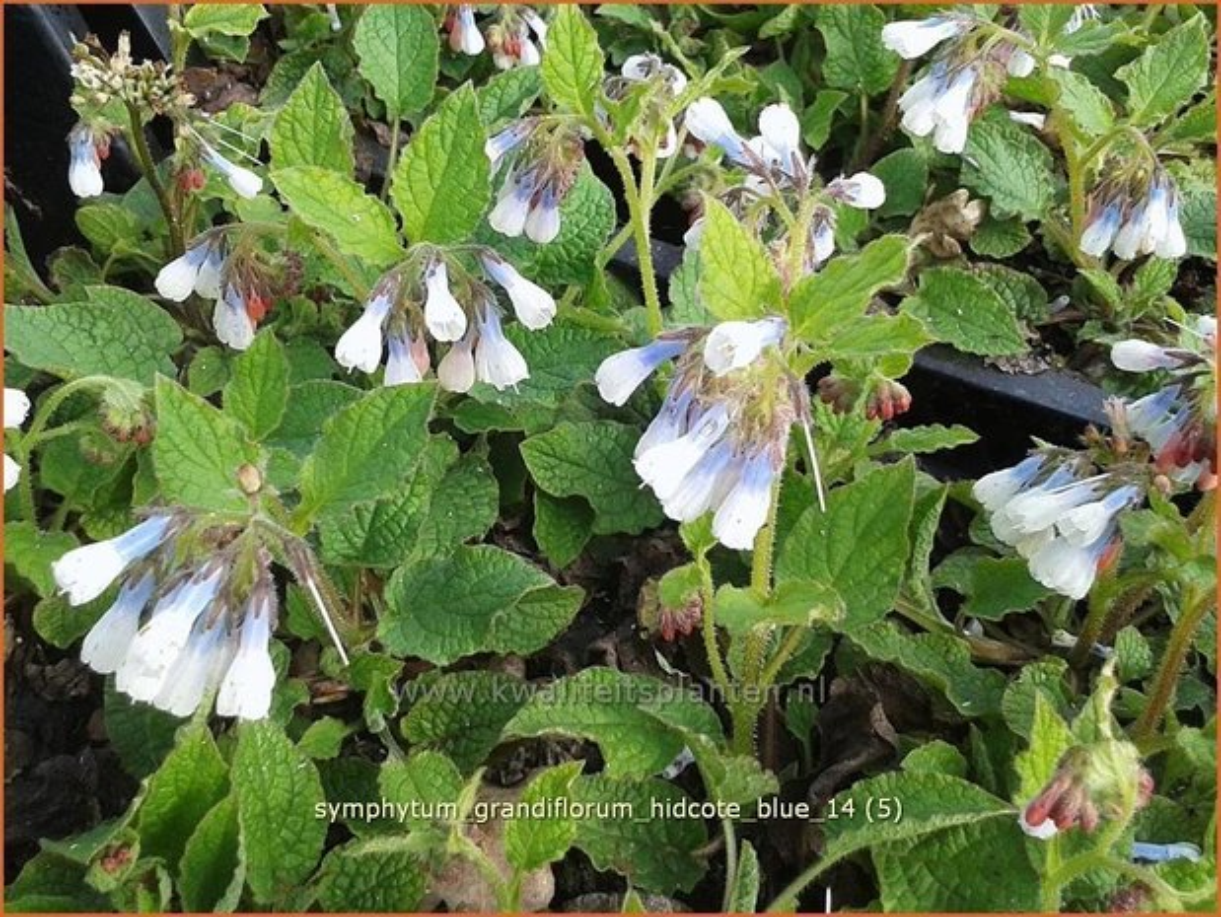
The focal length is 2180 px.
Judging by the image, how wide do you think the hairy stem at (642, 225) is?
0.3 cm
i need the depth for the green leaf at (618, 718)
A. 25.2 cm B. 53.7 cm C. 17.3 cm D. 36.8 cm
D
